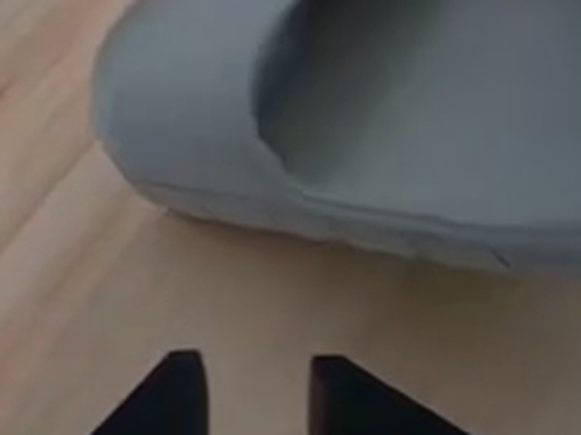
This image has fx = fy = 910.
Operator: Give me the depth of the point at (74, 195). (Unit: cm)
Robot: 48.1 centimeters
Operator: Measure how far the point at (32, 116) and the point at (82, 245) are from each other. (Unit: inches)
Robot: 3.6 inches
